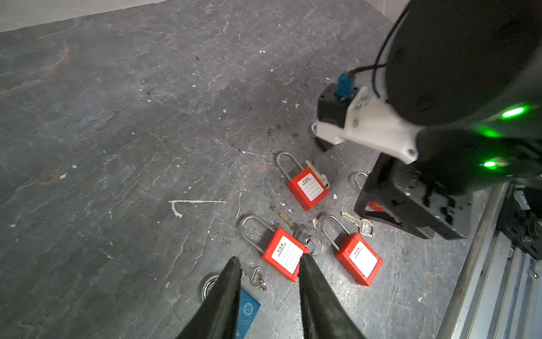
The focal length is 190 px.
**Question:** Is the key located at (x=322, y=177) to the gripper's left or to its right? Answer in JSON.
**Answer:** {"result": "right"}

**Question:** Along the approach axis only, how far from the fingertips to the long-shackled padlock located at (x=356, y=256)? Use millimetres. Answer in JSON.
**Answer:** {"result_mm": 102}

**Question:** What's the lateral misalignment of the red padlock located at (x=309, y=191) relative to the jaws? Use millimetres. Answer in JSON. Use signs: + is right.
**Answer:** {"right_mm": 57}

**Question:** How far away along the pointing direction is the key located at (x=322, y=177) from the gripper fingertips? Use millimetres. Answer in JSON.
**Answer:** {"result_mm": 194}

**Question:** How far forward until the jaws are level with the red padlock located at (x=309, y=191)? Use millimetres. Answer in JSON.
**Answer:** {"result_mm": 157}

**Question:** Give the horizontal offset in the image from the fingertips to the long-shackled padlock located at (x=356, y=256). Use millimetres. Answer in JSON. Positive means right.
**Answer:** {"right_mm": 111}

